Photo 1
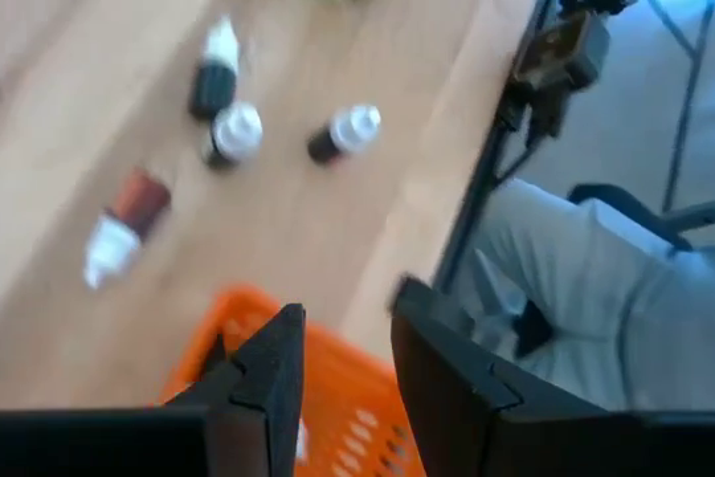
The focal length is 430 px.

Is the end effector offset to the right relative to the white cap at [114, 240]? Yes.
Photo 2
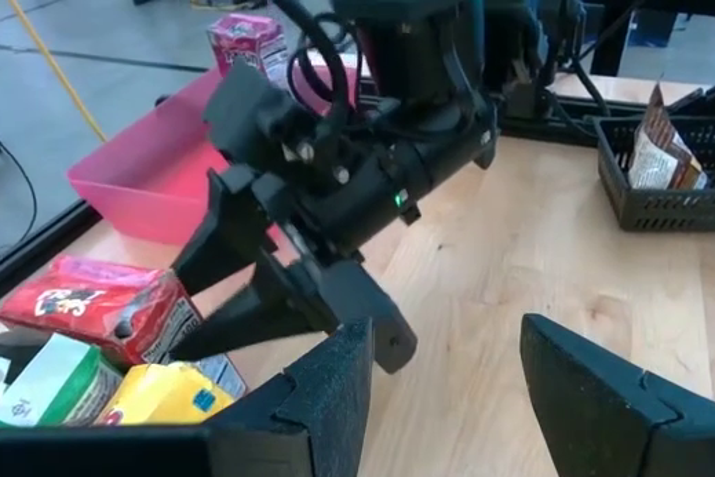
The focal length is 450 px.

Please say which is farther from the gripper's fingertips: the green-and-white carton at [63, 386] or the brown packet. The brown packet.
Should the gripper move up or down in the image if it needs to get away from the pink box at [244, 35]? Down.
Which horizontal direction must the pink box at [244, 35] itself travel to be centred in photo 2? Right.
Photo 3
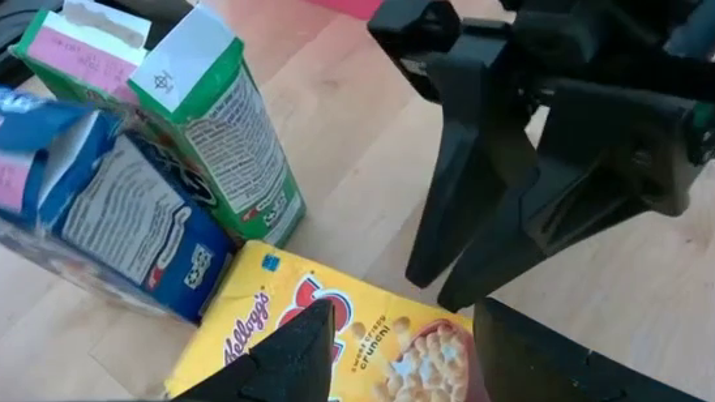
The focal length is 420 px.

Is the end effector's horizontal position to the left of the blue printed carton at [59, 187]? No.
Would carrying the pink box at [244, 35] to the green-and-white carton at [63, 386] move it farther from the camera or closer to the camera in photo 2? Closer.
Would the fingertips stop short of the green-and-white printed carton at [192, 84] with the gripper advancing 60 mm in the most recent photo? No.
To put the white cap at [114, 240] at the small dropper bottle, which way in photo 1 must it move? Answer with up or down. Up.
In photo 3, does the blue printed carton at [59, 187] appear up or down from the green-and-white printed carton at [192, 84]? Down.
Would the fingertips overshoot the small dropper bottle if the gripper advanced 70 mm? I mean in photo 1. No.
